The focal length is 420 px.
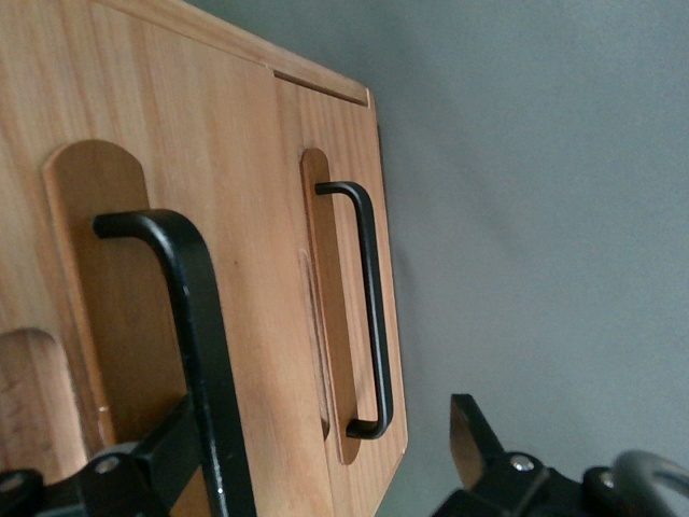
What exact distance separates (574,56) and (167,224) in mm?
311

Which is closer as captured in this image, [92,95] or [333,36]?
[92,95]

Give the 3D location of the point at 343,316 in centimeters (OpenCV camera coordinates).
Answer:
(-0.3, 3.5, 25.8)

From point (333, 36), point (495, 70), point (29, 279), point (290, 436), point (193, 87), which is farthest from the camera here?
point (333, 36)

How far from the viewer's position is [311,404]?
0.721 ft

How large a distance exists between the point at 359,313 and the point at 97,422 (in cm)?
18.5

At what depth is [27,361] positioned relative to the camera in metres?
0.105

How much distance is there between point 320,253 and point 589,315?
227mm

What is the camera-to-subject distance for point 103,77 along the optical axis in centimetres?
12.1

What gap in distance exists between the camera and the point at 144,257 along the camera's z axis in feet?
0.412

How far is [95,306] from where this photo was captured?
0.111m

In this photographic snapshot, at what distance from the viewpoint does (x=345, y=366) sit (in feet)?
0.839

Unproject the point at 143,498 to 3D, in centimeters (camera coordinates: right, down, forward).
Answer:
(-4.1, 4.8, 8.3)

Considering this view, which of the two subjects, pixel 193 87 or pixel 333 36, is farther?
pixel 333 36

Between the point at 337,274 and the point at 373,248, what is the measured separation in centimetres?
3.3

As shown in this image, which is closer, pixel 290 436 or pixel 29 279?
pixel 29 279

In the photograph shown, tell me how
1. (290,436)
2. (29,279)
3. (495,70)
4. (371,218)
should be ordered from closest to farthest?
1. (29,279)
2. (290,436)
3. (371,218)
4. (495,70)

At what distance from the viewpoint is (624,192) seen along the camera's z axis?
29.6cm

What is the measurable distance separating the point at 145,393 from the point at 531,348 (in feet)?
1.013

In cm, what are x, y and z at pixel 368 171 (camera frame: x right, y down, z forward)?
(1.5, -6.9, 32.7)

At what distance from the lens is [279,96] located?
208 mm

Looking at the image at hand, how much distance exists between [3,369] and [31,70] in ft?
0.247

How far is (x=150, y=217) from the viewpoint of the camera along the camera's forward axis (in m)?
0.104
